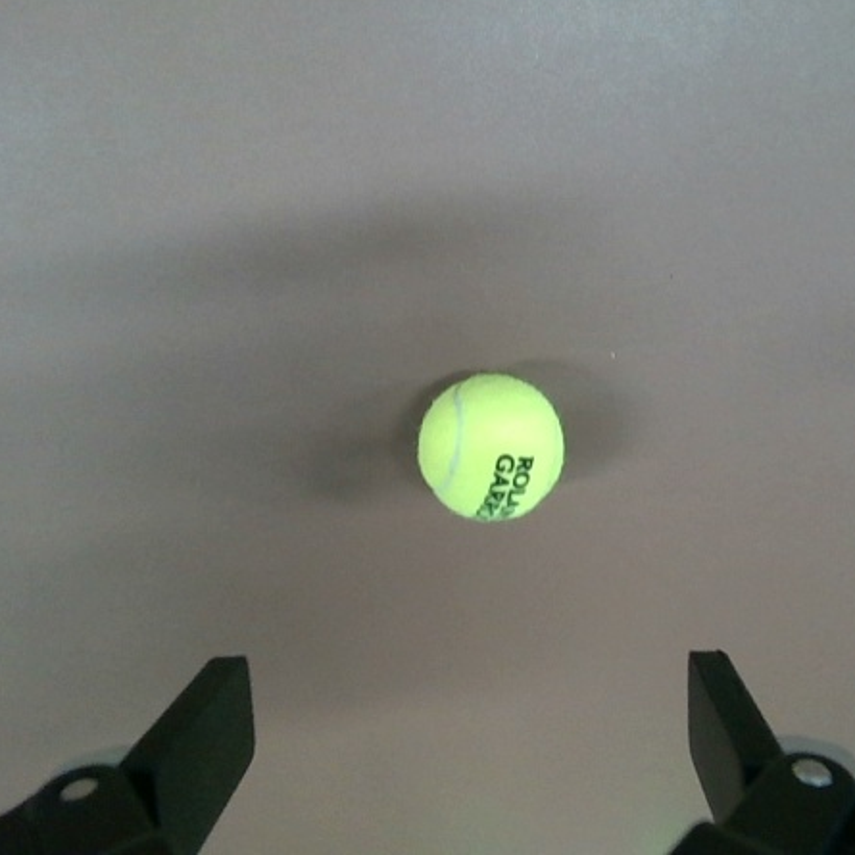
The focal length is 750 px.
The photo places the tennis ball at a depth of 13 inches.
